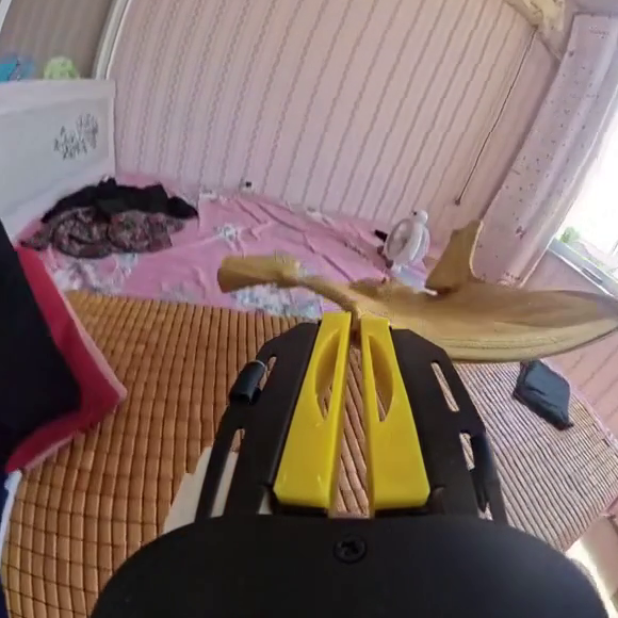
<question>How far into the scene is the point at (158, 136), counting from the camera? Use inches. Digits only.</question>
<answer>59.5</answer>
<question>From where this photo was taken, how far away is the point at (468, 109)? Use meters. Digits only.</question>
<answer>1.542</answer>
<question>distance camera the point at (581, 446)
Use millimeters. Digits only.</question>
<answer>703</answer>
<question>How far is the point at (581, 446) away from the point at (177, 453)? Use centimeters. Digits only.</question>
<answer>123.7</answer>
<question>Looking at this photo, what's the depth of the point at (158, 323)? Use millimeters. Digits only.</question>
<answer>753</answer>
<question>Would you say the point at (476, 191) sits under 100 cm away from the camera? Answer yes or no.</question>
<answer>No</answer>
